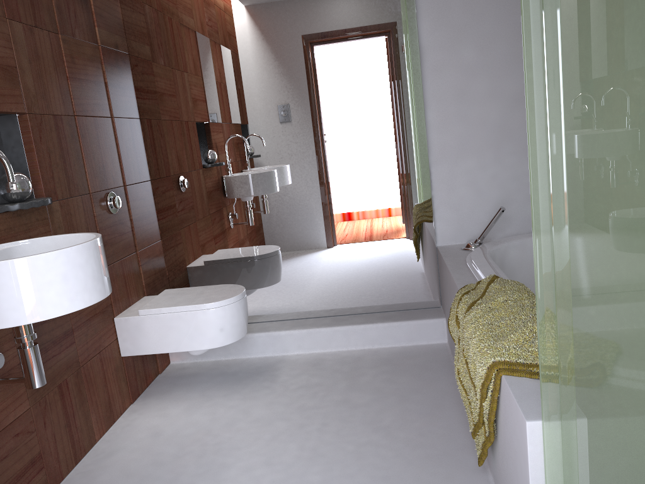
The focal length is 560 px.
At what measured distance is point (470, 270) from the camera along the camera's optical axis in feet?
7.56

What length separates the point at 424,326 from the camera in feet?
9.09

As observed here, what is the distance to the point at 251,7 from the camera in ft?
8.88

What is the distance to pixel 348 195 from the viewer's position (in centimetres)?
284

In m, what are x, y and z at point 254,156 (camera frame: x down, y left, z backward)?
(-0.43, 0.35, -2.85)

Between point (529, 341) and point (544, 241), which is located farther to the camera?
point (529, 341)

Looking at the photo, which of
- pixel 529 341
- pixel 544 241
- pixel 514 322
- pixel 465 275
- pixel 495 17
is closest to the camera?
pixel 544 241

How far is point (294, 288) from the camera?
2.96 meters

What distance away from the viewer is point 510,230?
2815mm

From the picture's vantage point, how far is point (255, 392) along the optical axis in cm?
247

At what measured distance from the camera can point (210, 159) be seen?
2.87 m

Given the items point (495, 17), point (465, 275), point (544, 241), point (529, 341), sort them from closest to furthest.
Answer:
point (544, 241) → point (529, 341) → point (465, 275) → point (495, 17)

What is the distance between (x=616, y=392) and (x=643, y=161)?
35 cm

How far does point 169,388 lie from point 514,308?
170 centimetres

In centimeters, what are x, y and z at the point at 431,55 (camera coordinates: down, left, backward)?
(-90, -52, -269)

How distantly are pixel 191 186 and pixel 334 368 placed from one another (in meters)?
1.19

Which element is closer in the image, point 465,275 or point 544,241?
point 544,241

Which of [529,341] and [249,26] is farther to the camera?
[249,26]

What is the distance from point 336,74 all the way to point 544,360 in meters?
1.98

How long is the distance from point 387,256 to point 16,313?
1860 mm

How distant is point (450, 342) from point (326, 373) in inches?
23.9

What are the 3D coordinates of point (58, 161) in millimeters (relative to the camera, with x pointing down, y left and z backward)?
(-308, 1002, -2124)

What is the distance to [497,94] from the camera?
106 inches
